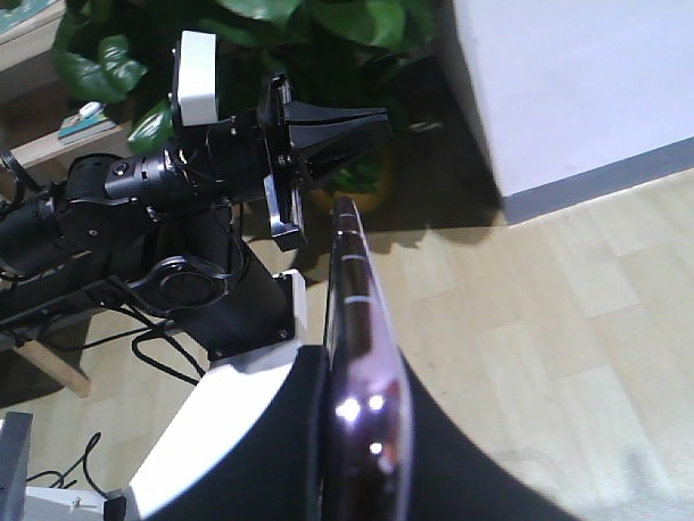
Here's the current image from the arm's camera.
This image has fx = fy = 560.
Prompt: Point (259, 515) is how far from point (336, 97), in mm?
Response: 1199mm

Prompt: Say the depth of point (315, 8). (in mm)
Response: 1026mm

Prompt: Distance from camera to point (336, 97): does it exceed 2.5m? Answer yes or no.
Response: No

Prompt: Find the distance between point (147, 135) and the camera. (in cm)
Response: 108cm

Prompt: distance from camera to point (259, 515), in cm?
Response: 6cm

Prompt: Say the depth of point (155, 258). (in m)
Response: 0.43m

